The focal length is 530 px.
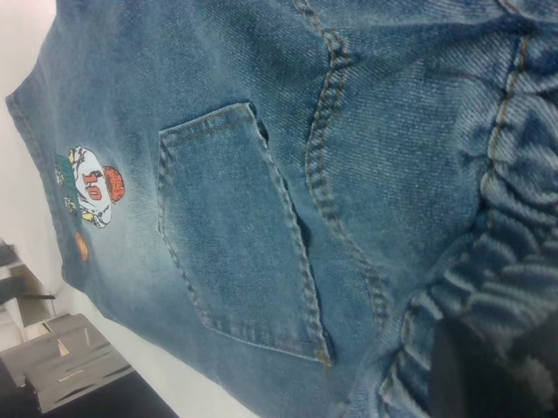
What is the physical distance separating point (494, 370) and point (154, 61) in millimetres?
236

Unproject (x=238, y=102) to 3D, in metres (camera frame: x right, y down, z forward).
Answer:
(-0.016, -0.048, 0.230)

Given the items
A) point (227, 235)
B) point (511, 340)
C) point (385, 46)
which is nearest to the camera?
point (511, 340)

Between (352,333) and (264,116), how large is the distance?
95mm

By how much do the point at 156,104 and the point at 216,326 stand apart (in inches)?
5.13

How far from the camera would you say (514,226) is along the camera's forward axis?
13.7 cm

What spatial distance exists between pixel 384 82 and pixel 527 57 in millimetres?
44

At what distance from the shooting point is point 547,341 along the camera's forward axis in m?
0.110

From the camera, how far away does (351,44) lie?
7.02 inches

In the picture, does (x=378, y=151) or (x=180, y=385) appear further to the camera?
(x=180, y=385)

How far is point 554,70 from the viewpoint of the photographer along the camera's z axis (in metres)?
0.128

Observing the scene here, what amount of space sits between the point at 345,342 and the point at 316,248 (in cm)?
4.1

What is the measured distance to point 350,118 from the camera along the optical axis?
0.578 ft

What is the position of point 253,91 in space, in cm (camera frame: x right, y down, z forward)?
(-0.9, -5.0, 21.7)

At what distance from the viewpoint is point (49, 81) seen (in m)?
0.414

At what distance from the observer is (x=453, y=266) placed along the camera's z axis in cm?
14.9

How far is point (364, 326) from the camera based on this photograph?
0.207 m

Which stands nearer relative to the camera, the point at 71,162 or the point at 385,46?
the point at 385,46

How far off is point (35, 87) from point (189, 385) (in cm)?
28.7

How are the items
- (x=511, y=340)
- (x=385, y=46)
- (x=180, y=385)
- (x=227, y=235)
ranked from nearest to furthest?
(x=511, y=340)
(x=385, y=46)
(x=227, y=235)
(x=180, y=385)

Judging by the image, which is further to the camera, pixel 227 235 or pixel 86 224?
pixel 86 224

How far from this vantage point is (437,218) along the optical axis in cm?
15.6

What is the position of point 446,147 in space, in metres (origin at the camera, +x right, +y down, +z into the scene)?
(0.048, -0.019, 0.149)
